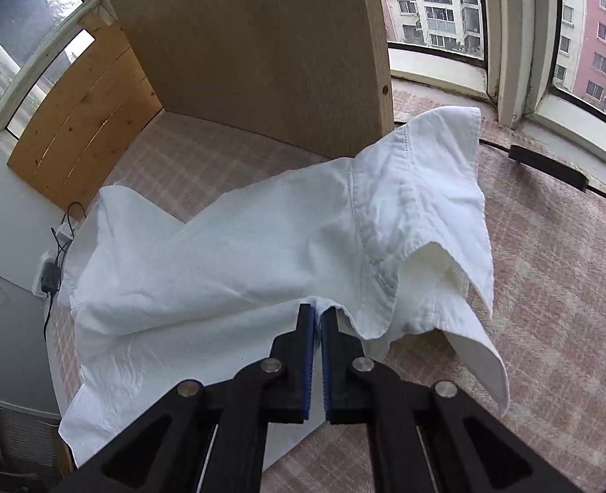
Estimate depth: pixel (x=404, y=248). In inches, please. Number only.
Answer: 4.5
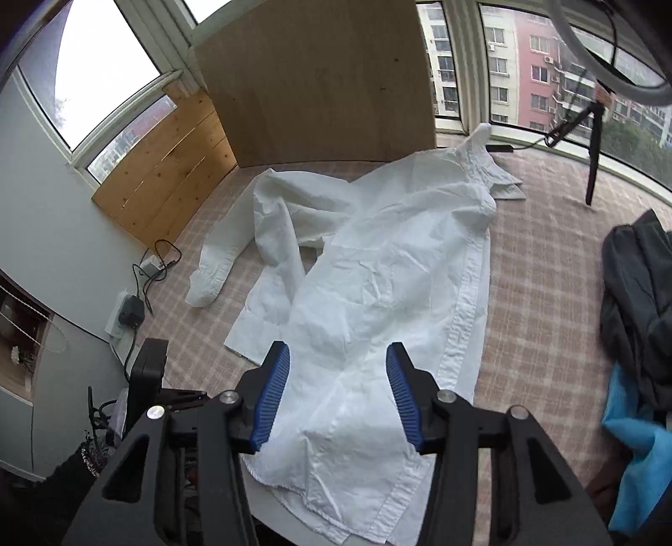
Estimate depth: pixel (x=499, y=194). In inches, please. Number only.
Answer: 12.3
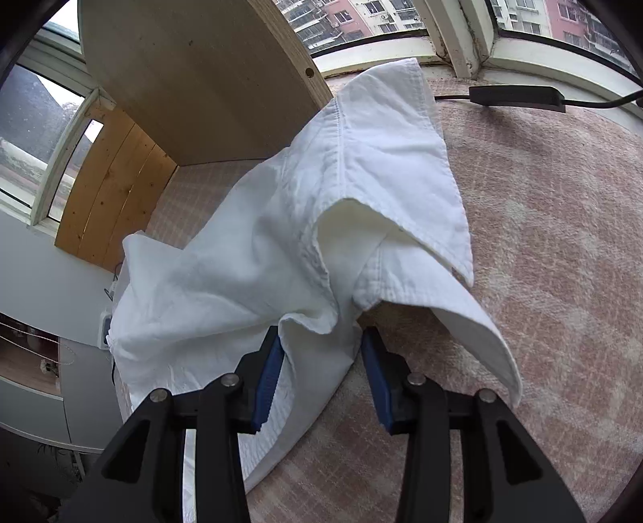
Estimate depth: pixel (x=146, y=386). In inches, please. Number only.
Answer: 6.8
